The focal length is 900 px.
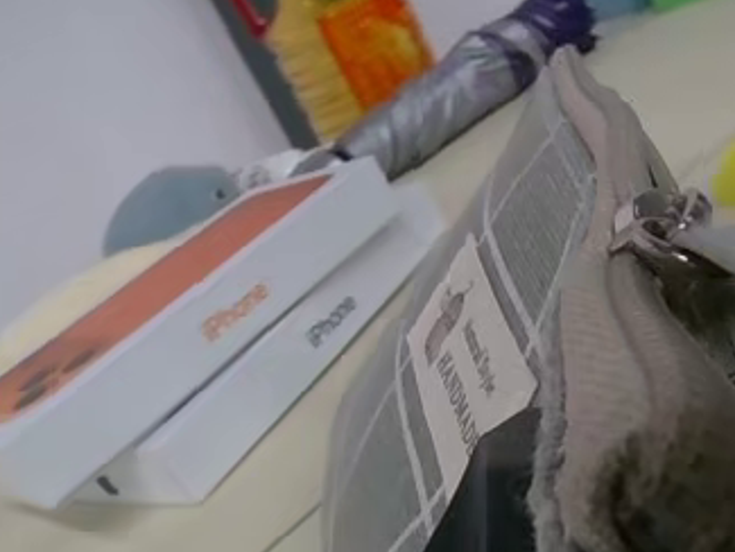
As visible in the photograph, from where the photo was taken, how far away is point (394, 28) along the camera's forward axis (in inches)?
23.25

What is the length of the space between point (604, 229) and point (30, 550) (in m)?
0.309

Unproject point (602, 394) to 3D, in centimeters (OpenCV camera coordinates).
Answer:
(1.7, 0.9, 6.3)

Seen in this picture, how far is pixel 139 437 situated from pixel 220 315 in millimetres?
51

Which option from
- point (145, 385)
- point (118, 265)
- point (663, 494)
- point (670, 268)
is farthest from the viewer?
point (118, 265)

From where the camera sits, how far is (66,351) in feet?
1.120

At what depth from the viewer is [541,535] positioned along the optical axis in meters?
0.059

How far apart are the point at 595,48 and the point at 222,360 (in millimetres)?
387

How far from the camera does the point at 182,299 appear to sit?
32.0 centimetres

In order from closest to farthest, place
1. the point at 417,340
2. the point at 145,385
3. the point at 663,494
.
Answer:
the point at 663,494
the point at 417,340
the point at 145,385

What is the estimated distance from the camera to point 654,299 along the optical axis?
0.076 meters

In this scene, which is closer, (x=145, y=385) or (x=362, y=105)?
(x=145, y=385)

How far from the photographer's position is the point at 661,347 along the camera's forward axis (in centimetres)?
6.5

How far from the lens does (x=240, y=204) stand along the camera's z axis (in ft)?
1.366

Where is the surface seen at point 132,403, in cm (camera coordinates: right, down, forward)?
(-7.7, 4.3, 30.3)

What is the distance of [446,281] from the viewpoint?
0.554 feet

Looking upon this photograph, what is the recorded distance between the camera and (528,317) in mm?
134

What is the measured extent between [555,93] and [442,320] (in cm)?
4.7

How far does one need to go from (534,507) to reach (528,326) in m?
0.074

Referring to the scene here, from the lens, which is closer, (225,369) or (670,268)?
(670,268)

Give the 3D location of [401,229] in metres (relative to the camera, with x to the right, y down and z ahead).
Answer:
(0.015, -0.019, 0.384)

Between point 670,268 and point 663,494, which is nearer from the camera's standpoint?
point 663,494

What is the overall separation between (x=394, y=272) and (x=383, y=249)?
0.036 feet
